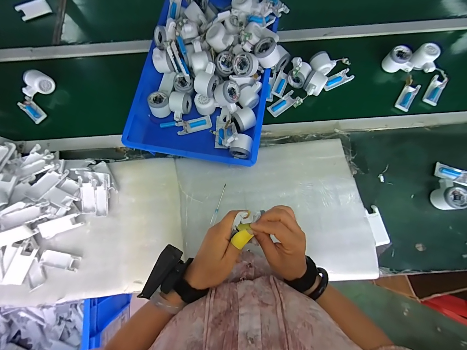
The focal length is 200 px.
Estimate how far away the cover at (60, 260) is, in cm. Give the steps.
Edges: (40, 258), (77, 266)
Physical span ≈ 10.2 cm
Apparent span = √((77 - 40)² + (266 - 258)²) = 38 px
Depth = focal length · physical span / apparent span = 200 · 10.2 / 38 = 53.7 cm
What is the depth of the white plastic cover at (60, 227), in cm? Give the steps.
Edges: (38, 230), (79, 214)
Physical span ≈ 12.0 cm
Apparent span = √((79 - 38)² + (230 - 214)²) = 44 px
Depth = focal length · physical span / apparent span = 200 · 12.0 / 44 = 54.5 cm
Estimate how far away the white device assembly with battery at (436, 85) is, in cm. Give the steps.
Edges: (421, 45), (436, 104)
Physical span ≈ 19.1 cm
Apparent span = √((436 - 421)² + (104 - 45)²) = 61 px
Depth = focal length · physical span / apparent span = 200 · 19.1 / 61 = 62.6 cm
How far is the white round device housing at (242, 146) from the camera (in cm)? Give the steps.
Edges: (240, 133), (240, 158)
Physical span ≈ 7.1 cm
Apparent span = 158 - 133 = 25 px
Depth = focal length · physical span / apparent span = 200 · 7.1 / 25 = 56.8 cm
